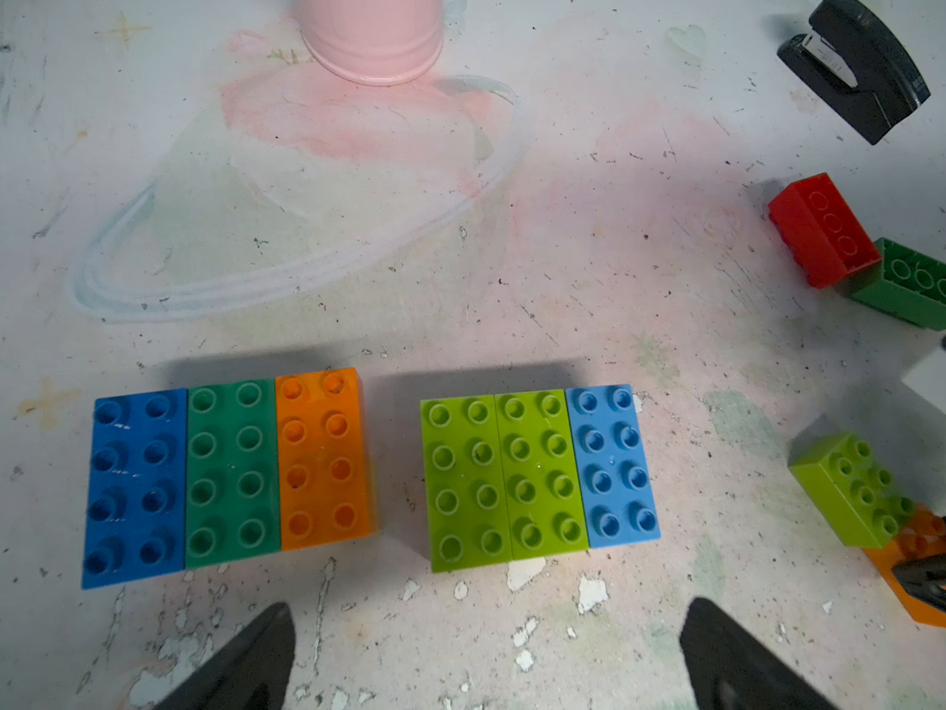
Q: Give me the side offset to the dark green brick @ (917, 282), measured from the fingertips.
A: right by 10.4 inches
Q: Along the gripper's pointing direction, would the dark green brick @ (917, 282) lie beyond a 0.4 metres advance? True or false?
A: false
